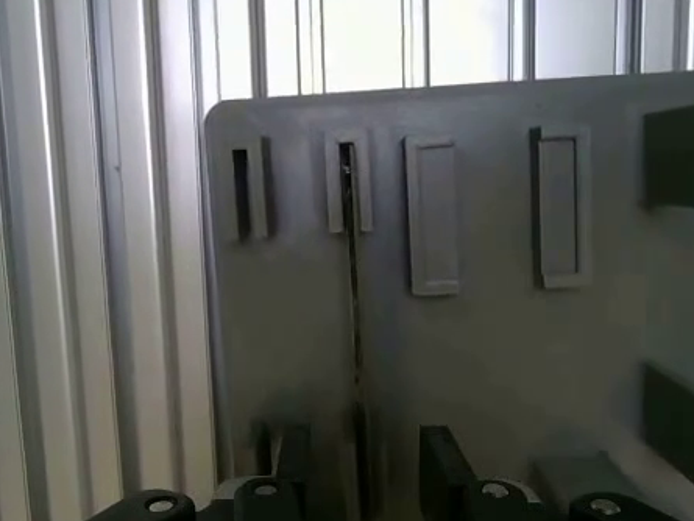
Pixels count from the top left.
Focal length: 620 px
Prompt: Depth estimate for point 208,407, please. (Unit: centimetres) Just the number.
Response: 24.6

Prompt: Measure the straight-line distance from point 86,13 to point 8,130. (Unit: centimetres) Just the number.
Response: 5.5

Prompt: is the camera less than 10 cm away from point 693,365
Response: No

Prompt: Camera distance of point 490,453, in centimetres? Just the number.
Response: 24.3

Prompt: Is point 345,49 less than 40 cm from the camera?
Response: Yes

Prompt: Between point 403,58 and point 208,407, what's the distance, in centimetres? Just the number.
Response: 15.7

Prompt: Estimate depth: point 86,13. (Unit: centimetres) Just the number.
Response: 22.7

